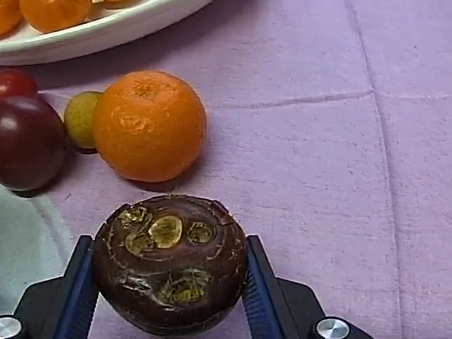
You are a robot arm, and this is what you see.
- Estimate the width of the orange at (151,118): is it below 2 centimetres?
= no
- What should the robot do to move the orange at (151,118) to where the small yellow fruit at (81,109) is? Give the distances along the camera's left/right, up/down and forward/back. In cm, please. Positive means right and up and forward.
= (-3.2, 0.6, 3.0)
